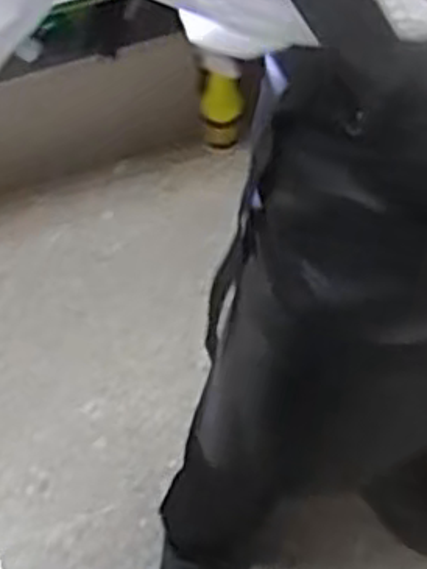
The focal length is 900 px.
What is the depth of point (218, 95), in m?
1.496
